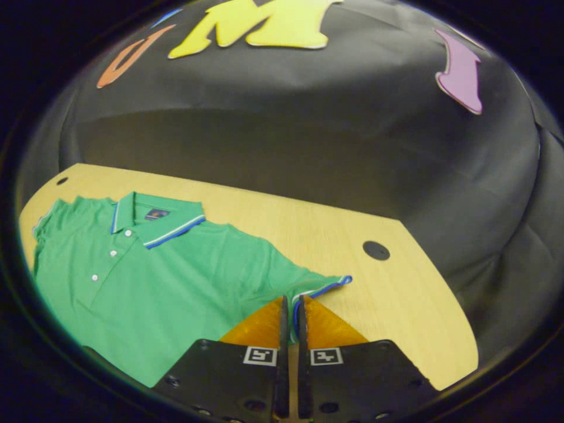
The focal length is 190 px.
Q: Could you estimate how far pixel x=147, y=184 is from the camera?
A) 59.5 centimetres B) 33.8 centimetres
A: B)
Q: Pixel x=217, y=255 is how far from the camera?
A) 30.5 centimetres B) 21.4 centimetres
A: B)
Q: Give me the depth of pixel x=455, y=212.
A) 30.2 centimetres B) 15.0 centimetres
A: A)
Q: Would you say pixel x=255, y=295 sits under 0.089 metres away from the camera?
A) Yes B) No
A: B)
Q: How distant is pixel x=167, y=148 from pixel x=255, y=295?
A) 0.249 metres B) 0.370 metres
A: B)
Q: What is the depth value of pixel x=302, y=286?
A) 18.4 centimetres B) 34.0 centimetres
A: A)
